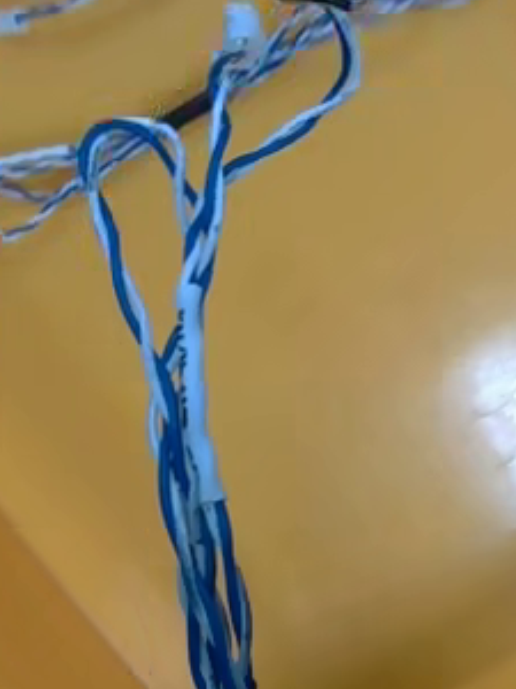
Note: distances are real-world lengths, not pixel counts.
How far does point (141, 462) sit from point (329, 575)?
0.071 metres

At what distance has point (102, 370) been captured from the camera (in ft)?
0.851

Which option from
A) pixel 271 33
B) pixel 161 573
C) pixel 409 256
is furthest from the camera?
pixel 161 573

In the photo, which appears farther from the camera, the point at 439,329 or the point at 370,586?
the point at 370,586

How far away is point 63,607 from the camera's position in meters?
0.274

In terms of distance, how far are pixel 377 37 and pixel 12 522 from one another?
0.566 ft

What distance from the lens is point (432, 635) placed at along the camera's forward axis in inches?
11.57

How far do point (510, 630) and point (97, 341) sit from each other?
0.541 ft

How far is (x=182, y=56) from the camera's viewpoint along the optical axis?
23.7 centimetres

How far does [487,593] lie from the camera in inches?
11.49

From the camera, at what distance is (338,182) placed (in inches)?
9.86

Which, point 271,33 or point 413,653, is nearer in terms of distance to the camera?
point 271,33

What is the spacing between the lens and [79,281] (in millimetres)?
251

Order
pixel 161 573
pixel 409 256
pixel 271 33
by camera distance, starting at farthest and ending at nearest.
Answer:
pixel 161 573, pixel 409 256, pixel 271 33

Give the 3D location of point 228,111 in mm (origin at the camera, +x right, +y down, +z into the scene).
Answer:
(-8, -61, 240)

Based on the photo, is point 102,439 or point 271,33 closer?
point 271,33

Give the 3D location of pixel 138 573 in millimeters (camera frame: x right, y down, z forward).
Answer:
(-37, 71, 279)

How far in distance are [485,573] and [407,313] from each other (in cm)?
9.1

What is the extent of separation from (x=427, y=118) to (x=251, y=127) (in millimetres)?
48

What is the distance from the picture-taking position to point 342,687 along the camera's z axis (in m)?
0.297

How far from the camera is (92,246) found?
0.249 metres

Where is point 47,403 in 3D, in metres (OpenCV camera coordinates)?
(-0.061, 0.017, 0.260)

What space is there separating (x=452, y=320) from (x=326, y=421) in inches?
1.86
